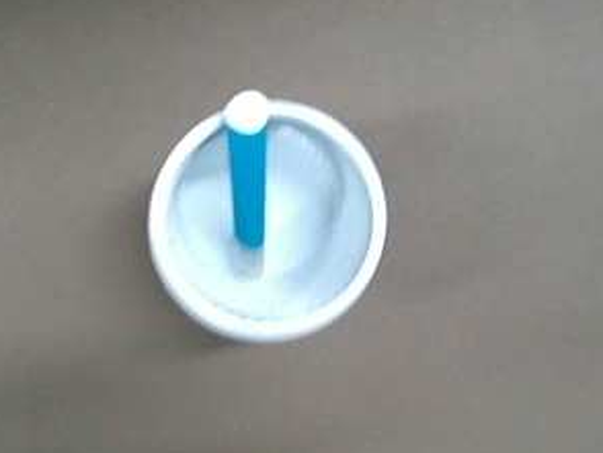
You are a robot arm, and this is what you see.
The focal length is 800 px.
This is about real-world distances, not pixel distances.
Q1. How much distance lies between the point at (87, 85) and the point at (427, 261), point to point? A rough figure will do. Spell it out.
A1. One hundred ninety-one millimetres.

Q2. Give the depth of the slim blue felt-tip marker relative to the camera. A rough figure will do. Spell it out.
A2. Three hundred seven millimetres.

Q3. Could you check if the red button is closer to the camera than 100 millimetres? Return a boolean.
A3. No red button in this image.

